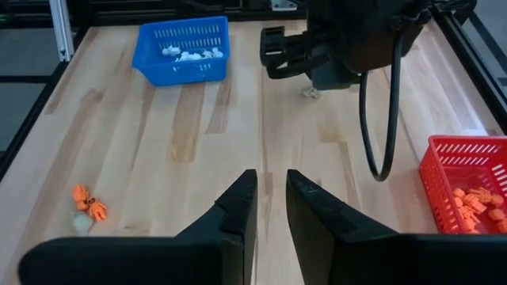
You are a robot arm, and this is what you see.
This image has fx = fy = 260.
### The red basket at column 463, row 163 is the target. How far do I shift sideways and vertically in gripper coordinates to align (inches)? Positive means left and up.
[-10.6, -3.6]

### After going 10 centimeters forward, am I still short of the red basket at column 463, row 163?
yep

